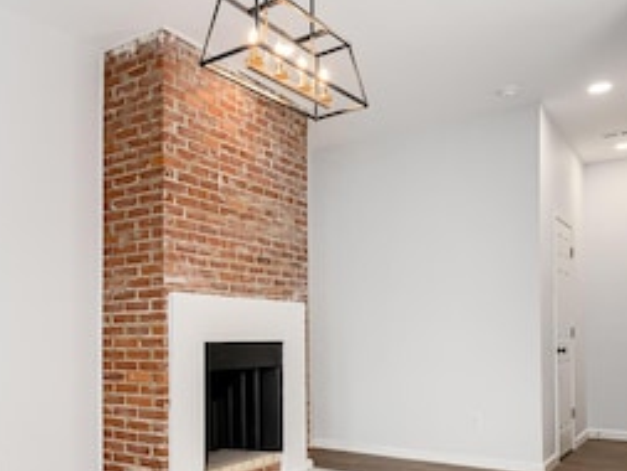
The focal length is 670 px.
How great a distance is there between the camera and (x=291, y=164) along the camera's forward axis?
517 cm

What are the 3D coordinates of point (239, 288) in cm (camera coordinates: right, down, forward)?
(-51, 36, 438)

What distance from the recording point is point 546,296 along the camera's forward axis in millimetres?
5608

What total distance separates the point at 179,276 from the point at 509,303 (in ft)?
9.23

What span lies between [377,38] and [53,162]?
2.04 m

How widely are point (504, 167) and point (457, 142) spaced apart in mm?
446

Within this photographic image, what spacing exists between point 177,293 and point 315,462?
229 cm

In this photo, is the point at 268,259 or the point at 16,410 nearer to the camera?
the point at 16,410

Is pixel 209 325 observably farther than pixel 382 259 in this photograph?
No

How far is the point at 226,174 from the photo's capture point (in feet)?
14.4

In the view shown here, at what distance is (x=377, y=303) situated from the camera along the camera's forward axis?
19.8ft

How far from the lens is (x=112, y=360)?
3831 mm

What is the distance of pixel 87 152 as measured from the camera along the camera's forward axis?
13.0ft

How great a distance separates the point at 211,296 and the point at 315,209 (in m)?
2.61

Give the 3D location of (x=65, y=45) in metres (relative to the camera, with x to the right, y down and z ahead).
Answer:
(-1.46, -1.10, 3.89)

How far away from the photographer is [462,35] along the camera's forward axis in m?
4.32

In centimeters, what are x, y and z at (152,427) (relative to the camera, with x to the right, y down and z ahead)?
(-93, 110, 362)

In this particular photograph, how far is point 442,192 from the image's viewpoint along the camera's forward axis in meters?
5.90

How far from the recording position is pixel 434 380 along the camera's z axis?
5655 mm

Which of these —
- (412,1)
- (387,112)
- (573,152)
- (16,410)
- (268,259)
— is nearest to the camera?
(16,410)

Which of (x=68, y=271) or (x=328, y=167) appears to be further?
(x=328, y=167)

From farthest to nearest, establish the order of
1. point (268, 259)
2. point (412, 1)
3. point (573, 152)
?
point (573, 152) > point (268, 259) > point (412, 1)

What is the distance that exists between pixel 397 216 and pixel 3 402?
3823 mm
